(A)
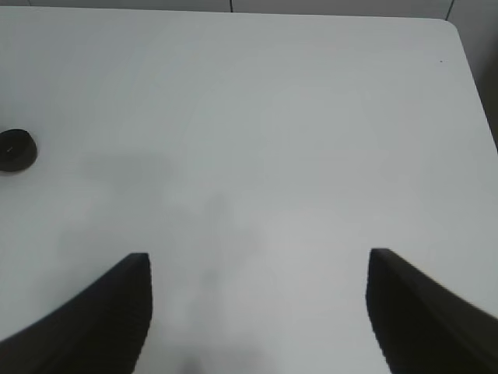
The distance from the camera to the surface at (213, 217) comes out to 40 cm.
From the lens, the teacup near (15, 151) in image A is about 42 cm away.
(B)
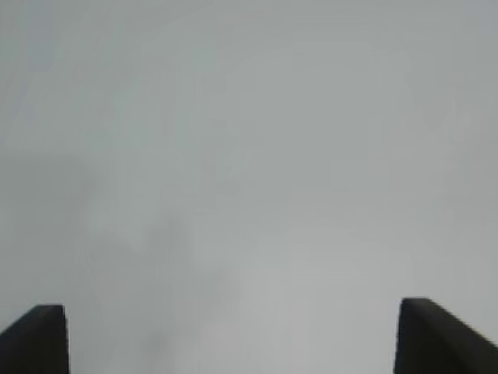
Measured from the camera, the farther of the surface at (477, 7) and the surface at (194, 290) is the surface at (477, 7).
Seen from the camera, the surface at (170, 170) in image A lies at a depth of 43 cm.
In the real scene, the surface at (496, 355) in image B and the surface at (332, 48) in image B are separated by 45 cm, point to point.
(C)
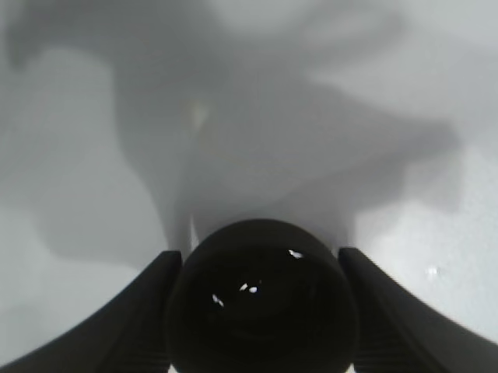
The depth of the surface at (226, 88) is 13 cm.
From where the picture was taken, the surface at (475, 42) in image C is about 12 cm away.
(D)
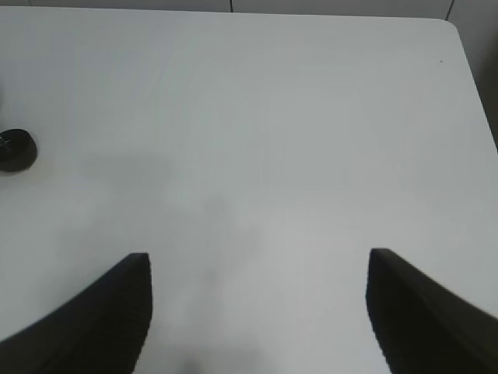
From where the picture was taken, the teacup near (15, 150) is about 42 cm away.
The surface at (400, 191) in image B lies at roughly 44 cm from the camera.
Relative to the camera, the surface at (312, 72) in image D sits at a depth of 53 cm.
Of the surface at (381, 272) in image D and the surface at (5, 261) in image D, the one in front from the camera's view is the surface at (381, 272) in image D.
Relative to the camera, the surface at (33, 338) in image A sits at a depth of 7 cm.
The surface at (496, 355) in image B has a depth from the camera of 10 cm.
